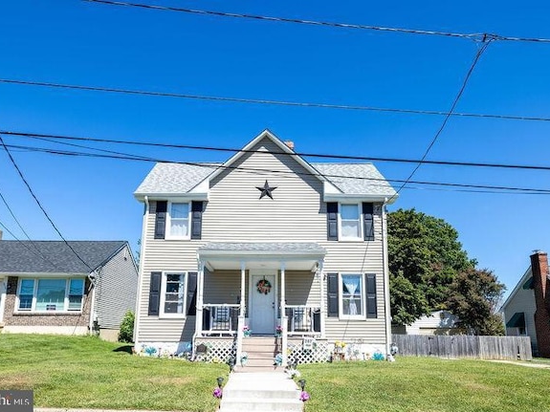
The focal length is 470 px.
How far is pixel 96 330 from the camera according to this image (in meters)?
22.6

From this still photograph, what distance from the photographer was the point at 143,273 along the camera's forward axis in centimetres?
1724

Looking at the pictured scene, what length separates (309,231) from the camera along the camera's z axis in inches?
700

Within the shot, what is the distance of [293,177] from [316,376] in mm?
8507

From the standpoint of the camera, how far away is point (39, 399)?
8.67 metres

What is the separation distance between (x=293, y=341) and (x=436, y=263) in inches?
1037

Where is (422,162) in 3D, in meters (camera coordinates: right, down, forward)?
(3.16, -0.94, 10.10)

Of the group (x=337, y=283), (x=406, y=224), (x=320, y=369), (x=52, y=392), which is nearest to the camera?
(x=52, y=392)

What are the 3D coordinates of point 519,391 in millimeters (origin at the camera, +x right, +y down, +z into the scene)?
(5344, 4050, 10300)

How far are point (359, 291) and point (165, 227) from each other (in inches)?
300

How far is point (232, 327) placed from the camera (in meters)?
16.5

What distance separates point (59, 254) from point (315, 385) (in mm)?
18267

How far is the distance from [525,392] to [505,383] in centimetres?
79

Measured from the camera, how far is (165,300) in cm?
1709

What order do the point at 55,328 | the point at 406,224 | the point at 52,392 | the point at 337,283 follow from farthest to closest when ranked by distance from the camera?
1. the point at 406,224
2. the point at 55,328
3. the point at 337,283
4. the point at 52,392

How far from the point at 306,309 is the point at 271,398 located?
737cm

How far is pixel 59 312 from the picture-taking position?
21.9m

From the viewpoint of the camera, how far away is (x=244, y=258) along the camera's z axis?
15862 mm

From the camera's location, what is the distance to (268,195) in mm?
18046

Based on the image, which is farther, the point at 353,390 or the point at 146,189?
the point at 146,189

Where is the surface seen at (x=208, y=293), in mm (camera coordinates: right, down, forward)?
(-2462, 3237, 17300)

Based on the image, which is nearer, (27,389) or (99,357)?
(27,389)

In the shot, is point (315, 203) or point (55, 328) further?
point (55, 328)
